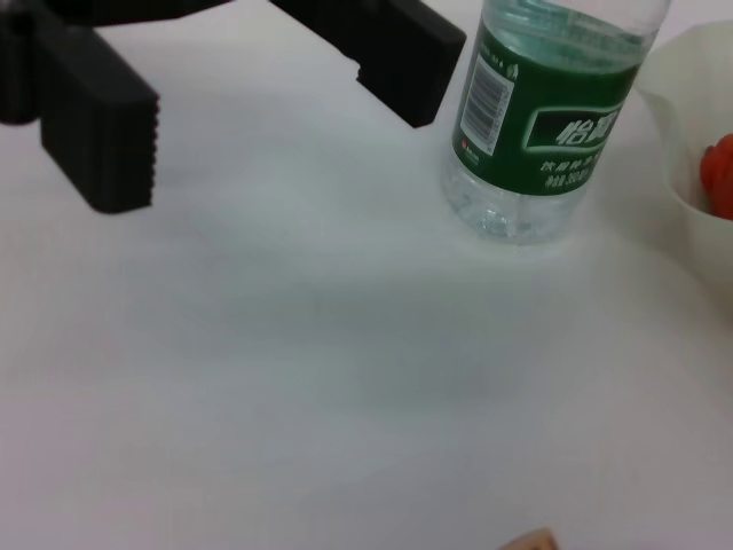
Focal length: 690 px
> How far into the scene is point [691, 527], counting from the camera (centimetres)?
21.7cm.
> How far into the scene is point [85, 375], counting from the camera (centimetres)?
22.8cm.
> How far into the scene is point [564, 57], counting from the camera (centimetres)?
23.1cm.
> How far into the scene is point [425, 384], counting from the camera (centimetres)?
24.1cm.
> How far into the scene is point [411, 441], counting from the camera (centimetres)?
22.6cm.
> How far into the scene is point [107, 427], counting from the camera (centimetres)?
21.7cm.
